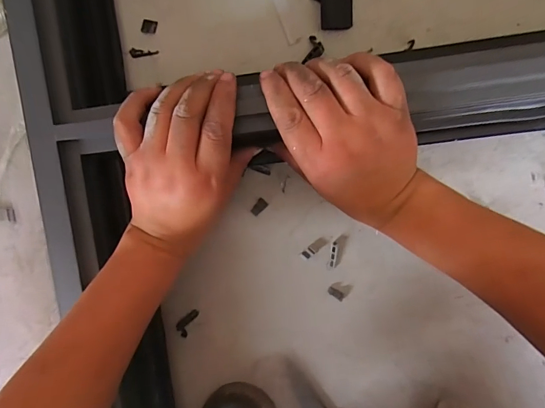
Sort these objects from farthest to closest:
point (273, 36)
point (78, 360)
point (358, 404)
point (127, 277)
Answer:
1. point (358, 404)
2. point (273, 36)
3. point (127, 277)
4. point (78, 360)

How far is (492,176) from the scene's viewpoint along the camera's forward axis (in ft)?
1.166

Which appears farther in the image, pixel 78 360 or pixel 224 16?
pixel 224 16

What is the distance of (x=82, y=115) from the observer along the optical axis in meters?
0.308

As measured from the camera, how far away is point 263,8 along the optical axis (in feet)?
1.148

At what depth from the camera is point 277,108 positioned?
26.6cm

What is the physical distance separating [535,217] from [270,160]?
25.2 cm

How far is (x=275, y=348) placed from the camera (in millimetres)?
388

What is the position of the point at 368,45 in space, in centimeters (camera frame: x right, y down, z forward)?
(8.7, -14.5, 34.6)

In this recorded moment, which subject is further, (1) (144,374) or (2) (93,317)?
(1) (144,374)

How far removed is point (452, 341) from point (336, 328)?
115mm

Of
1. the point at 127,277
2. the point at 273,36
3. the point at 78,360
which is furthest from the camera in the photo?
the point at 273,36

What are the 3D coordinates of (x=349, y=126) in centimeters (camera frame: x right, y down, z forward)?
(5.2, -5.3, 25.7)

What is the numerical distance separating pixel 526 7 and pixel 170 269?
0.378 meters

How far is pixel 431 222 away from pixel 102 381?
252mm

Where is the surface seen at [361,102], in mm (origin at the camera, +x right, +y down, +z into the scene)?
(60, -69, 257)

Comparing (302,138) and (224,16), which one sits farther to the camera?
(224,16)

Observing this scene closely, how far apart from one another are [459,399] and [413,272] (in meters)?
0.140

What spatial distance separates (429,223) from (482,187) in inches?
4.80

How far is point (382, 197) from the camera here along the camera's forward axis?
0.276 m

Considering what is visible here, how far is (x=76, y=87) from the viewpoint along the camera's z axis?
0.311 meters

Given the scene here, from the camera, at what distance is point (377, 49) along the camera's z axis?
0.347 metres

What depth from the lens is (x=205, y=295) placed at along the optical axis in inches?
15.14
